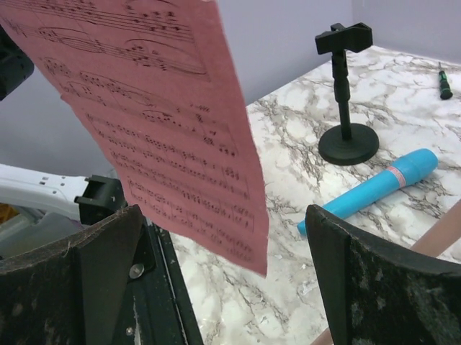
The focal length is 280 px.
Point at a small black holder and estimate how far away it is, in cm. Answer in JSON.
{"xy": [348, 144], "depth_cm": 52.9}
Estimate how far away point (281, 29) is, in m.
0.756
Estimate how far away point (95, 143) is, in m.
0.732
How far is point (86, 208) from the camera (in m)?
0.463
